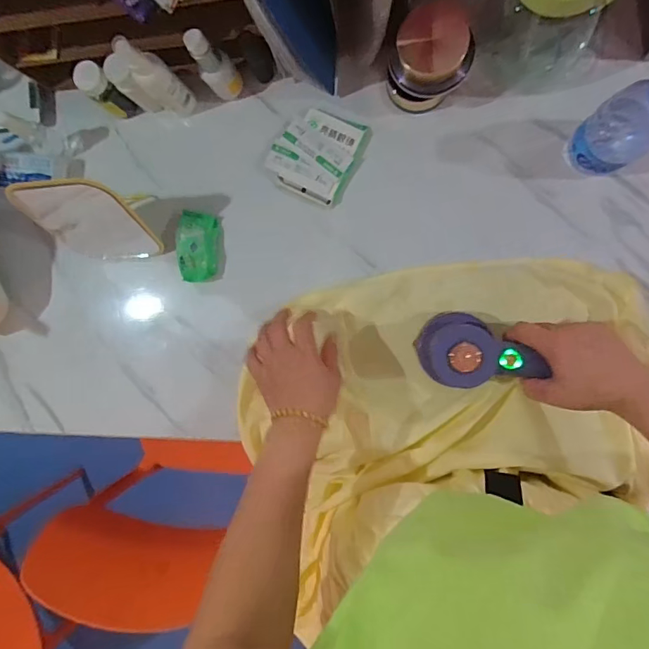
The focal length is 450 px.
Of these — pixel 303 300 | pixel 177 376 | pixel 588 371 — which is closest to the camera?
pixel 588 371

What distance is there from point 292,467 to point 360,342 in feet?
0.62

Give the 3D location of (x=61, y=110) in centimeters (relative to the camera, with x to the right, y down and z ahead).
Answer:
(-36.6, -29.8, 63.3)

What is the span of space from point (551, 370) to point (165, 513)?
0.81 meters

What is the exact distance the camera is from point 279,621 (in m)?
0.38

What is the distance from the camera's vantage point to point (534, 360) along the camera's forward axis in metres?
0.45

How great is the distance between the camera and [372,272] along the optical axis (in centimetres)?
56.2

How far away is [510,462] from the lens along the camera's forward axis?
19.98 inches

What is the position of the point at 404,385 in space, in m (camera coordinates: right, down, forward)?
(0.097, 0.074, 0.552)

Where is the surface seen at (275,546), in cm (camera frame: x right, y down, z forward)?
(-4.2, 19.2, 39.4)

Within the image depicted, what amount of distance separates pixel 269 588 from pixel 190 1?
55.3cm

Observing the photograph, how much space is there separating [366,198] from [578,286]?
26.6cm

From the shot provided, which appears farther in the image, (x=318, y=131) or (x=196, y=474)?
(x=196, y=474)

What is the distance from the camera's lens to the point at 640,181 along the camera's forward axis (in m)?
0.51

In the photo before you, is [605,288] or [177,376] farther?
[177,376]

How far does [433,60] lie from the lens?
464mm

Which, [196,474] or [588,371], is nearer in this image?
[588,371]

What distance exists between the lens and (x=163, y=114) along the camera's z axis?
0.61m

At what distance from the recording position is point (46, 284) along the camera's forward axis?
638 millimetres

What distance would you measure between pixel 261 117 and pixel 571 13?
1.125ft

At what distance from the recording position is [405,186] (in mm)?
544

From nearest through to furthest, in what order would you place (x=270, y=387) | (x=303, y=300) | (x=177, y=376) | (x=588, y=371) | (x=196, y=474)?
(x=588, y=371) < (x=270, y=387) < (x=303, y=300) < (x=177, y=376) < (x=196, y=474)

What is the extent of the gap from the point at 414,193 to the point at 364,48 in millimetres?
182
